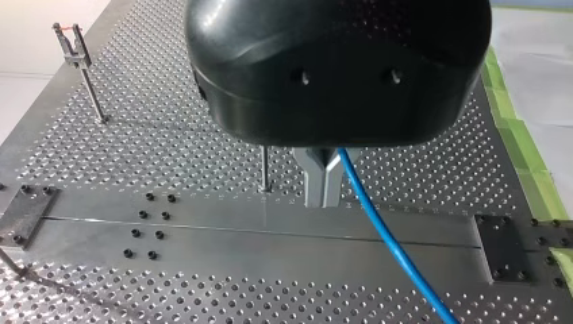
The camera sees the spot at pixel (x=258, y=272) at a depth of 50.3 cm.
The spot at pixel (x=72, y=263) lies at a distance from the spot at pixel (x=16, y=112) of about 150.1 cm.
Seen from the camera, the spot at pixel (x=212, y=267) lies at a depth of 50.4 cm.
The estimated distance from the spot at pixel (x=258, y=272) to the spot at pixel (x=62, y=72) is 55.6 cm.
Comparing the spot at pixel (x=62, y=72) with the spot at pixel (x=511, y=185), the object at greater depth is the spot at pixel (x=62, y=72).
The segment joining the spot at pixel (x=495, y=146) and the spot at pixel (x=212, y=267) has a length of 48.1 cm.
